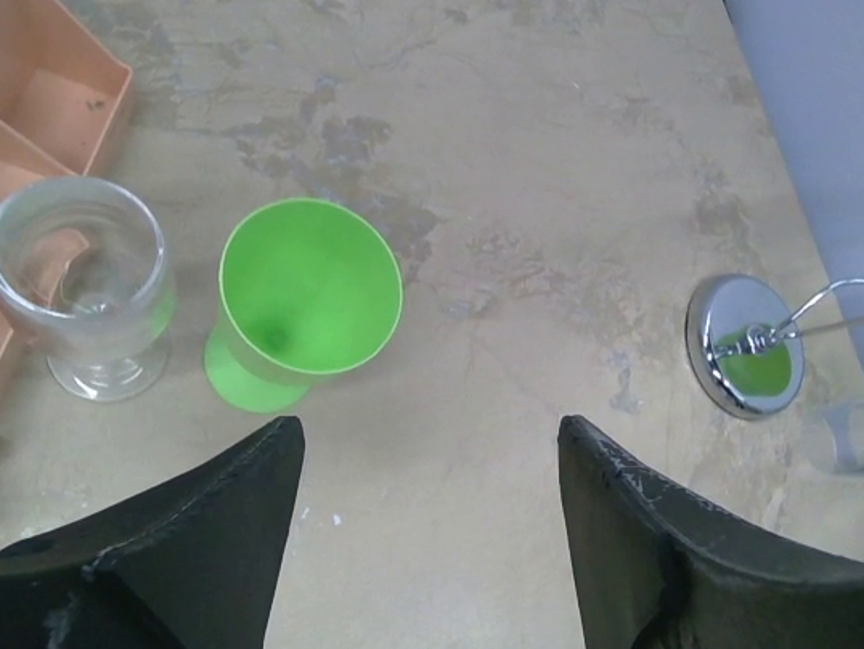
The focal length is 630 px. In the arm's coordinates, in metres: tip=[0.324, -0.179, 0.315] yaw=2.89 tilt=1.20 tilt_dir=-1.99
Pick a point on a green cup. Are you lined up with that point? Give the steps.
Green cup: at (312, 280)
Spot straight below the gripper: (257, 499)
Gap right in the image: about 0.003 m
Gap up in the image: about 0.110 m
Image right, in the arm's axes = (cos(yaw), sin(yaw)) = (cos(2.89), sin(2.89)) = (-0.969, 0.249)
Image up, in the arm's axes = (-sin(yaw), cos(yaw)) = (-0.249, -0.969)
Move = gap right * image right + gap up * image up = 0.003 * (-0.969, 0.249) + 0.110 * (-0.249, -0.969) = (-0.030, -0.106) m
Target = tip + move = (0.324, -0.179) + (-0.030, -0.106) = (0.294, -0.285) m
Distance to move = sqrt((-0.030)^2 + (-0.106)^2) = 0.110 m
Lined up (within 0.02 m)? 0.110 >= 0.02, so no
